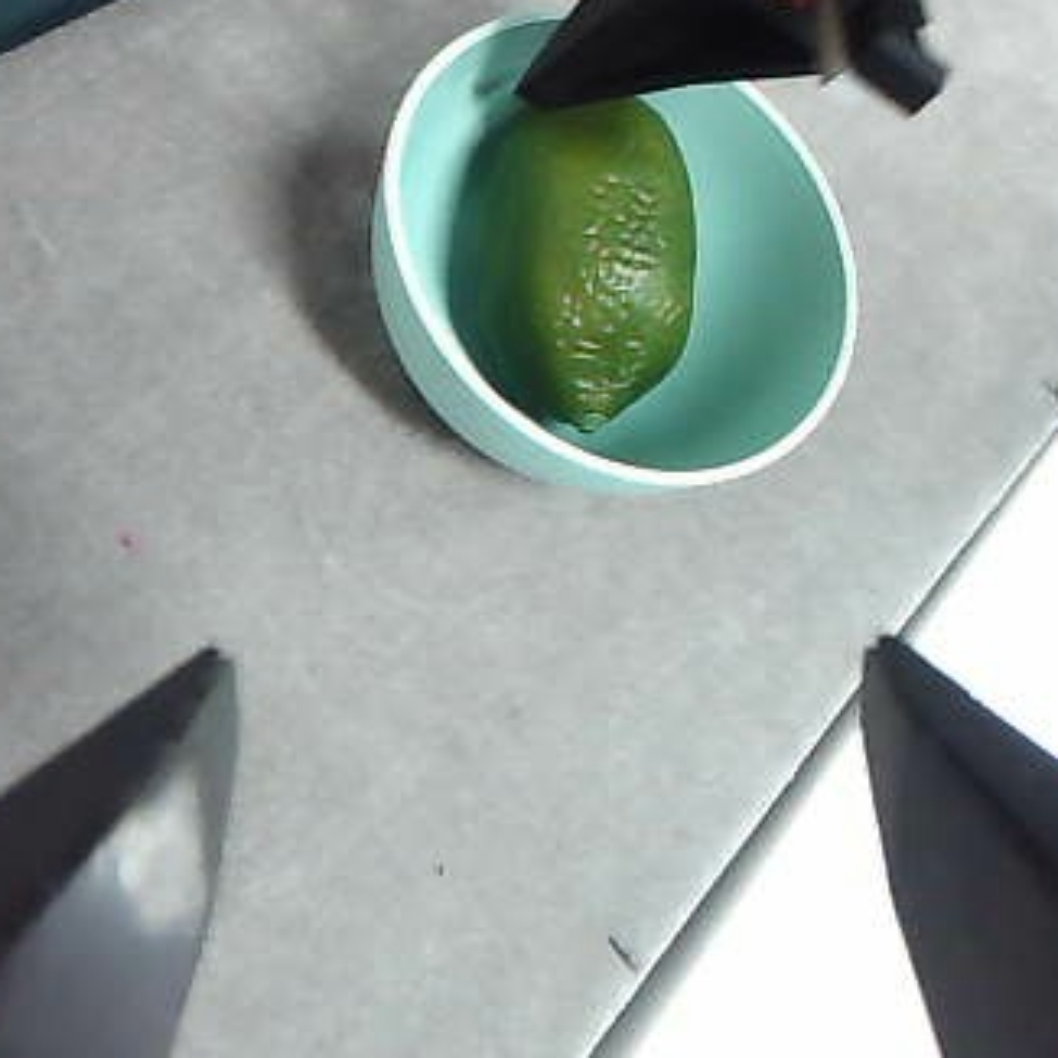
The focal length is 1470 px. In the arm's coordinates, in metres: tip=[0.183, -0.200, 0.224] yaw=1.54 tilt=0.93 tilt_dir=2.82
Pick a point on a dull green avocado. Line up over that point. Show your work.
Dull green avocado: pixel (584, 262)
Spot straight below the gripper: (181, 966)
Error right in the image ≈ 0.067 m
Error up in the image ≈ 0.149 m
Image right, in the arm's axes = (cos(yaw), sin(yaw)) = (cos(1.54), sin(1.54)) = (0.031, 1.000)
Image up, in the arm's axes = (-sin(yaw), cos(yaw)) = (-1.000, 0.031)
Move = error right × image right + error up × image up = 0.067 × (0.031, 1.000) + 0.149 × (-1.000, 0.031) = (-0.147, 0.072) m
Goal = tip + move = (0.183, -0.200) + (-0.147, 0.072) = (0.036, -0.128) m
Distance to move = √((-0.147)² + 0.072²) = 0.164 m
Lined up already (within 0.02 m)? 0.164 ≥ 0.02, so no
